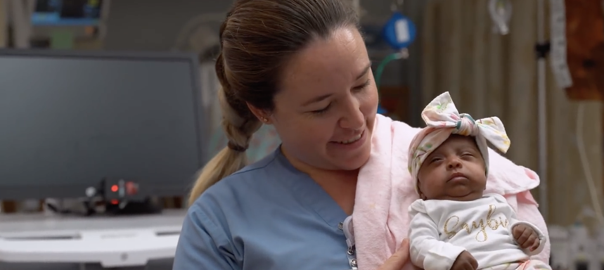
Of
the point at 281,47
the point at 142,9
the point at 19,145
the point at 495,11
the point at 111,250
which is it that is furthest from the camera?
the point at 142,9

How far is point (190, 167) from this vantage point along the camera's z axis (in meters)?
2.61

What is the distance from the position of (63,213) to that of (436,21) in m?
2.46

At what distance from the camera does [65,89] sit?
8.10ft

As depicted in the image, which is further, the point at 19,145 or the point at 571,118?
the point at 571,118

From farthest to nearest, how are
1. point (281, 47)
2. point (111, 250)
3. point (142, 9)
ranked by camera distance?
1. point (142, 9)
2. point (111, 250)
3. point (281, 47)

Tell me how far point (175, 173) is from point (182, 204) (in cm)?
77

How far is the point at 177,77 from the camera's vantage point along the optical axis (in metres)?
2.62

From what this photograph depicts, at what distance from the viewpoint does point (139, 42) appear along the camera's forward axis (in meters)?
3.89

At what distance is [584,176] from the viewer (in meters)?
3.58

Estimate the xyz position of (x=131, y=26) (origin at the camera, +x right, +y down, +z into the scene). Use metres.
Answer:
(-0.86, -0.54, 3.87)

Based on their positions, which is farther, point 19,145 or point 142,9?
point 142,9

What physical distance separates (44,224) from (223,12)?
1.94m

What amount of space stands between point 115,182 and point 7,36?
52.2 inches

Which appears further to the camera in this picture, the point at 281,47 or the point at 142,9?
the point at 142,9

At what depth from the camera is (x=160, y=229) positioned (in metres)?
2.28

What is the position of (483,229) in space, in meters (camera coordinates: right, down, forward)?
(0.27, 0.14, 1.16)

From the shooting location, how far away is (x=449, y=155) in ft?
3.90

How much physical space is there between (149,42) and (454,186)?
116 inches

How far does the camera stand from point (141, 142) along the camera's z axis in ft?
8.40

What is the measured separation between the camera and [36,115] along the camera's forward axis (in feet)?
7.91

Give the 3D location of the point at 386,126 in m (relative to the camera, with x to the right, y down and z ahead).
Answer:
(0.15, -0.01, 1.36)

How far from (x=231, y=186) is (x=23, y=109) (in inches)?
53.6
